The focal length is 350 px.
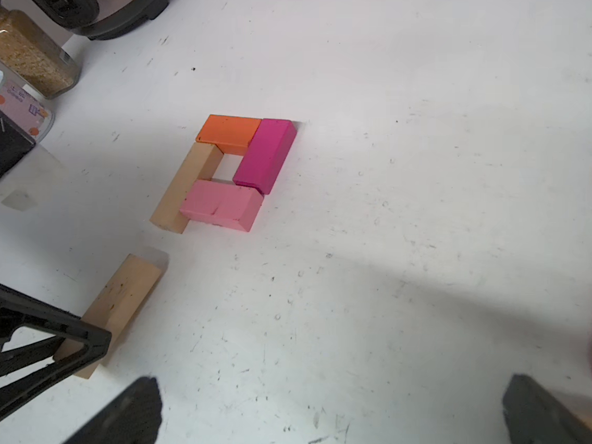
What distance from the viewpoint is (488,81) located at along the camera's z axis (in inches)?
9.69

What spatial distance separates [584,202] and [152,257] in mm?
302

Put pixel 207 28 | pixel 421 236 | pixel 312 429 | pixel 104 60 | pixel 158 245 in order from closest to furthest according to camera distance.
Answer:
pixel 312 429
pixel 421 236
pixel 158 245
pixel 207 28
pixel 104 60

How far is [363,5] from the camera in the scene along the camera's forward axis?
1.134 feet

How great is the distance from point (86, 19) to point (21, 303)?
1.347 ft

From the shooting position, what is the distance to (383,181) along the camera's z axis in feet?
0.799

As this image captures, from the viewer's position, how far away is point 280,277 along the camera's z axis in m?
0.242

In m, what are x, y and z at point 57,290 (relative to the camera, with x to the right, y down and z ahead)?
(-0.196, 0.051, 0.321)

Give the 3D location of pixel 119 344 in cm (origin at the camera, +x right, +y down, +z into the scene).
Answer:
(-12.2, 7.9, 27.0)

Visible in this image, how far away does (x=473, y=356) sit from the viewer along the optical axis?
0.177 meters

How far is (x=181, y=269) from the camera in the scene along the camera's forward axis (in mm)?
279

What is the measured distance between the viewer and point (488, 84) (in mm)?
245

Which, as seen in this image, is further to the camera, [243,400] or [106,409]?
[243,400]

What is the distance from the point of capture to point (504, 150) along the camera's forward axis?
217 millimetres

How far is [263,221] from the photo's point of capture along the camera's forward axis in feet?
0.884

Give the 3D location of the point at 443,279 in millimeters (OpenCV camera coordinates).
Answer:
(87, 31, 199)

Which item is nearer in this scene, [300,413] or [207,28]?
[300,413]

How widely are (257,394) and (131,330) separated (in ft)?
0.370

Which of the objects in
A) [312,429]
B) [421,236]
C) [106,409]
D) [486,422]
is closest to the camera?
[106,409]

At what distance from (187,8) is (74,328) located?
424 millimetres

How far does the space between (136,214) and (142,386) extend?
0.841 feet

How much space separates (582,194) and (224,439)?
243 millimetres

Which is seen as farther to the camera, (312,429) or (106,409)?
(312,429)
